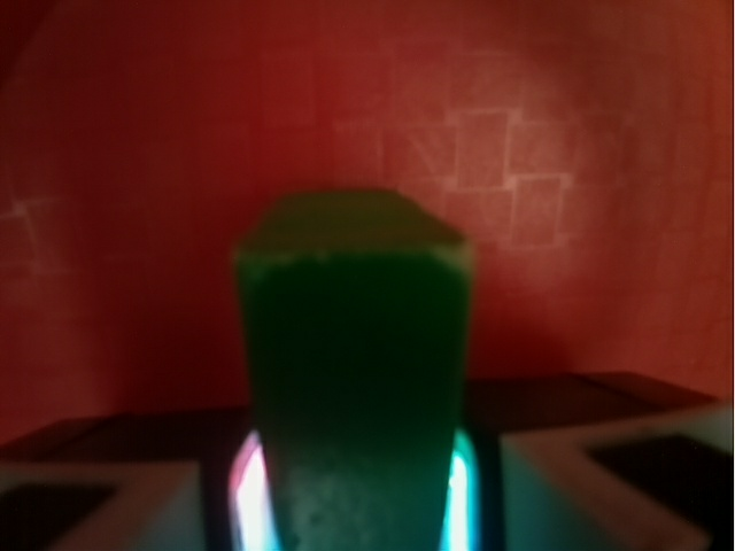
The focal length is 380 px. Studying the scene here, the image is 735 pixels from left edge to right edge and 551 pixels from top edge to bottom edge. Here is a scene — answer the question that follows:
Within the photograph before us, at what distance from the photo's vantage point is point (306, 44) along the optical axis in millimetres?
43

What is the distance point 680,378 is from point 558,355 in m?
0.029

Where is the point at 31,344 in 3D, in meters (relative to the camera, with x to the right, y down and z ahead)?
(-0.047, 0.010, 0.053)

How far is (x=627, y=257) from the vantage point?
0.182 ft

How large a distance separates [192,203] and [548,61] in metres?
0.049

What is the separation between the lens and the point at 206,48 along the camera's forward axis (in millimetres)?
43

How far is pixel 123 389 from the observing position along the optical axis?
0.184 ft

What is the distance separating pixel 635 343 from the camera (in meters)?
0.061

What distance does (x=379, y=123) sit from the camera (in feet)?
0.153

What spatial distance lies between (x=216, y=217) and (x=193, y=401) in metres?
0.029

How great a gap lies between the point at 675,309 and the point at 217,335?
7.4cm

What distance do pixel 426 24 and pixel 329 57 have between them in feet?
0.040

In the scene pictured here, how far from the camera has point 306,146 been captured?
4.7 centimetres

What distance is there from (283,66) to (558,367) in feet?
0.198

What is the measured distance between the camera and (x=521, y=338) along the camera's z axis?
0.191 ft

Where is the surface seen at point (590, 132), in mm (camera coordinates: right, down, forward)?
(33, -20, 49)

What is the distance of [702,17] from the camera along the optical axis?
0.147 ft

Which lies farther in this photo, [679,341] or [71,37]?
[679,341]

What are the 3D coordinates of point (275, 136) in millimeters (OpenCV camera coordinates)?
(-9, -18, 46)
